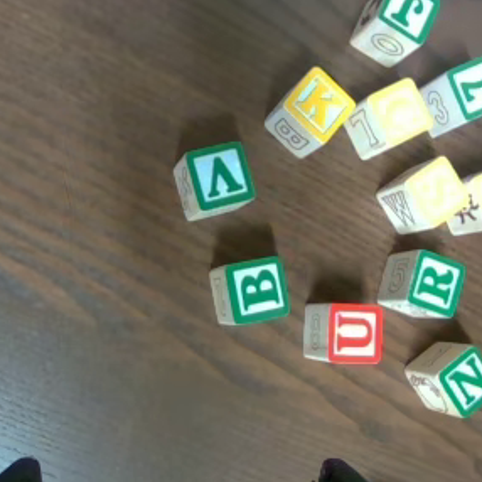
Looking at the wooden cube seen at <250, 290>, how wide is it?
3.6 cm.
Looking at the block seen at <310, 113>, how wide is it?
4.0 cm.
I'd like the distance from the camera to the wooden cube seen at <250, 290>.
27.1 cm.
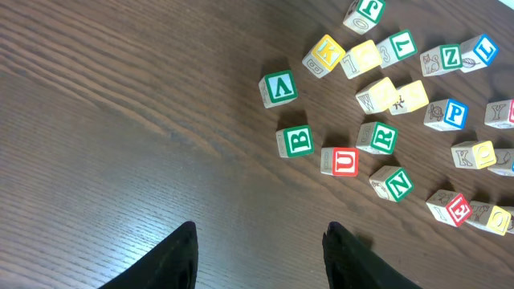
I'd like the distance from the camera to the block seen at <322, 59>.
27.8 cm.
